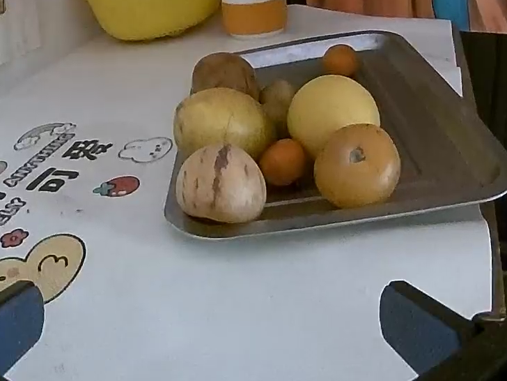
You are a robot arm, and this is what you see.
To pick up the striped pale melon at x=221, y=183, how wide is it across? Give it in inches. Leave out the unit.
1.9
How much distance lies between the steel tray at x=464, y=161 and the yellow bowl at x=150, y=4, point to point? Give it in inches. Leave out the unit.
16.7
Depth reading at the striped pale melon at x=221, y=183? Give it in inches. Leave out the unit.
10.3
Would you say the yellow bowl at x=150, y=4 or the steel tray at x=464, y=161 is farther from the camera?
yellow bowl
